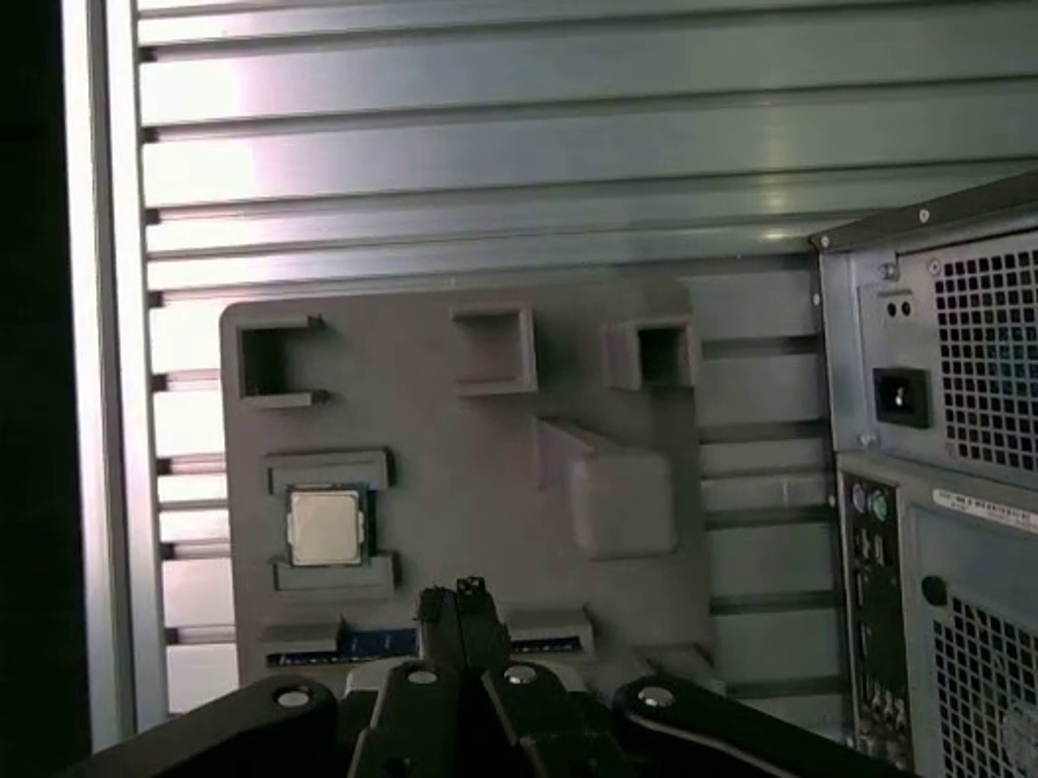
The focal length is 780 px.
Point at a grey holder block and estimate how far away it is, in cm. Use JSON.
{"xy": [621, 503], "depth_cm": 22.1}
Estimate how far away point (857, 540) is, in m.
0.342
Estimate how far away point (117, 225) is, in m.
0.375
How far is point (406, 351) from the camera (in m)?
0.364
